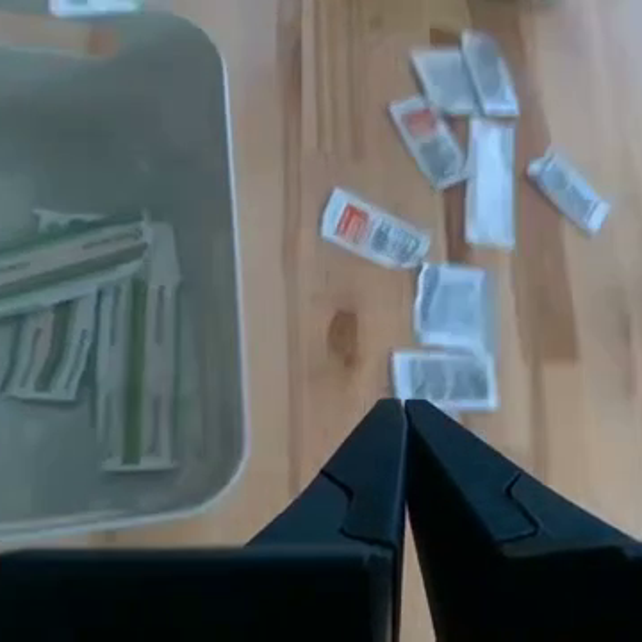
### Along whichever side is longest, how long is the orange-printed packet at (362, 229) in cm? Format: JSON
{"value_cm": 6.2}

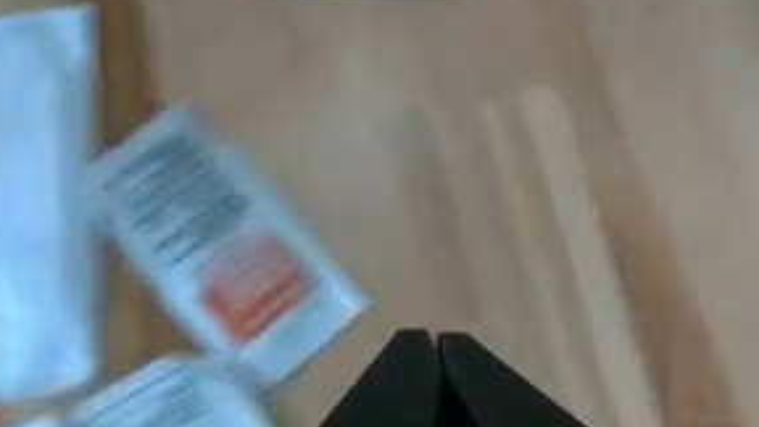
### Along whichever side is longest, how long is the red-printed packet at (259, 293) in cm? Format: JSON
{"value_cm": 6.3}

